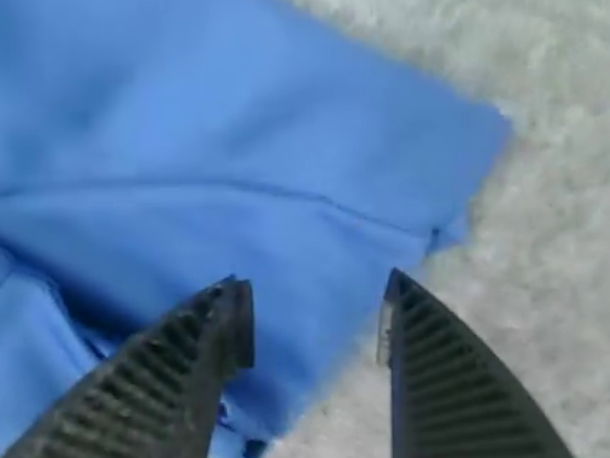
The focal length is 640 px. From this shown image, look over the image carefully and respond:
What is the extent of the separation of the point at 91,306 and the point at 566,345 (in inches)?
5.20

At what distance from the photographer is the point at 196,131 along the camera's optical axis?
15.4 centimetres

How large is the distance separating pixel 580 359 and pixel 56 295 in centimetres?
14.6

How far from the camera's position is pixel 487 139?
159mm

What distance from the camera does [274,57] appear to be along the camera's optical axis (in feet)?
0.49

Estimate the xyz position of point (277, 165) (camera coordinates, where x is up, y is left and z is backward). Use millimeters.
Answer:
(16, 7, -159)

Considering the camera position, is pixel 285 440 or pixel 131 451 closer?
pixel 131 451

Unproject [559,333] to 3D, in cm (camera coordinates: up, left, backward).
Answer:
(-2.9, -7.1, -18.4)

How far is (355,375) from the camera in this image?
190 mm

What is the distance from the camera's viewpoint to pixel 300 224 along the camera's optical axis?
16.6 cm

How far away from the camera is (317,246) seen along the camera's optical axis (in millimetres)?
170

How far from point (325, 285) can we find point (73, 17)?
3.62 inches

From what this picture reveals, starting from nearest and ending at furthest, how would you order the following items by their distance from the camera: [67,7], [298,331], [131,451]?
[131,451], [67,7], [298,331]

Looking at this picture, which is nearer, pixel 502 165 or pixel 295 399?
pixel 502 165

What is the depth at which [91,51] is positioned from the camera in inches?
5.93

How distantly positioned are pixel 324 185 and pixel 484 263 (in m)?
0.05

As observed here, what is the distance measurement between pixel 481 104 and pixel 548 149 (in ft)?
0.07

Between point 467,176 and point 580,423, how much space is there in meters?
0.09

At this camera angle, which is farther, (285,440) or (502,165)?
(285,440)

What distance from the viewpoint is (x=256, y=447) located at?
193mm

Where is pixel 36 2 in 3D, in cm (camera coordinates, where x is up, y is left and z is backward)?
(5.2, 6.2, -14.6)

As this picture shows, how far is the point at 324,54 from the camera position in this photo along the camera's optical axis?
0.491 feet

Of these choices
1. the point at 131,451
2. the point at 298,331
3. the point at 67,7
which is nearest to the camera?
the point at 131,451
